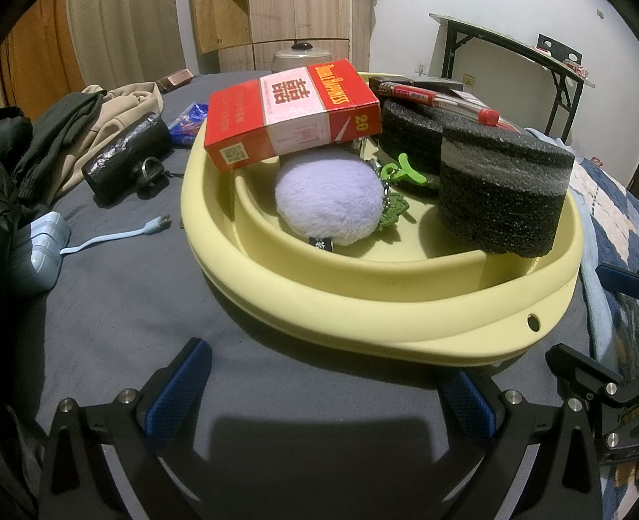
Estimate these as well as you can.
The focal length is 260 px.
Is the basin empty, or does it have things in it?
The basin has several things in it.
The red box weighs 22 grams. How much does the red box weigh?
22 grams
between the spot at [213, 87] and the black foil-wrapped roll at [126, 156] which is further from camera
The spot at [213, 87].
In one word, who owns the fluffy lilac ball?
Unknown
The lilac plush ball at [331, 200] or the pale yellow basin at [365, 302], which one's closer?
The pale yellow basin.
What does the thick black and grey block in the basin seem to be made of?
Foam or sponge
